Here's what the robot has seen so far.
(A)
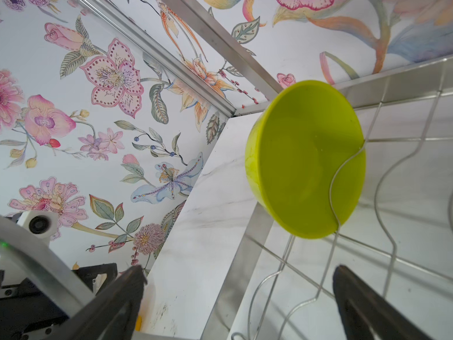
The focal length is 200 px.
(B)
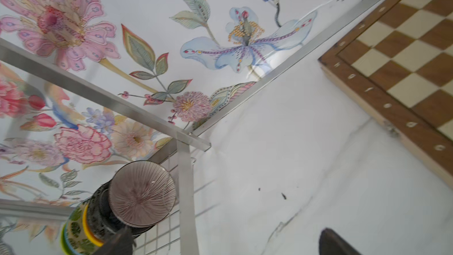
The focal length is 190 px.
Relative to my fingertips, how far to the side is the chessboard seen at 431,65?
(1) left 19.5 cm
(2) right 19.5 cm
2
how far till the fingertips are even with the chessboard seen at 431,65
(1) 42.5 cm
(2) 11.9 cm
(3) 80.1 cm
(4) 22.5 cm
2
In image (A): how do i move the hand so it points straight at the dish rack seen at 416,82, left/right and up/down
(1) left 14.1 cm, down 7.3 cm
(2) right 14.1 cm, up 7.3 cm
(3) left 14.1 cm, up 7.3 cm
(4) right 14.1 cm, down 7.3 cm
2
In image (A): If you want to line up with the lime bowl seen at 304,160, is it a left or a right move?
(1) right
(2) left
1
